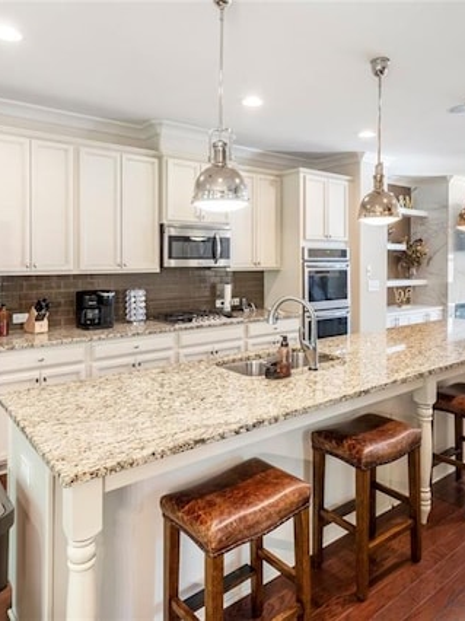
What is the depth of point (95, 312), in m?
3.869
